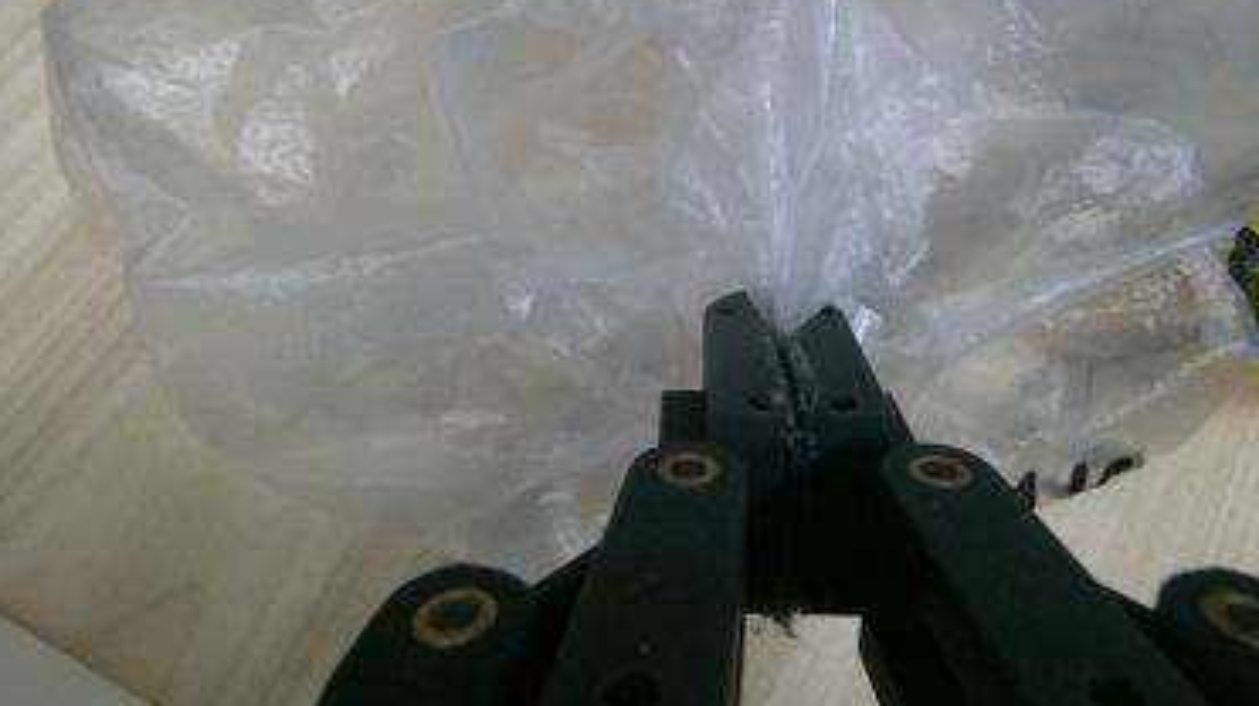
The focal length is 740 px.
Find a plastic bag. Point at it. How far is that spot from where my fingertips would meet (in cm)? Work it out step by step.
Where the fingertips would meet: at (769, 347), depth ≈ 11.2 cm
Plastic bag: at (459, 127), depth ≈ 11.3 cm
Ahead = object depth − fingertip depth = 11.3 − 11.2 = 0.1 cm
Right of the fingertips ≈ -4.7 cm
Down from the fingertips ≈ -3.4 cm
Total distance = √(ahead² + right² + down²) = √(0.1² + (-4.7)² + (-3.4)²) = 5.8 cm
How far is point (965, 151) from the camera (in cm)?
11.5
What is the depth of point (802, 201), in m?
0.105
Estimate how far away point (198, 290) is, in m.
0.098
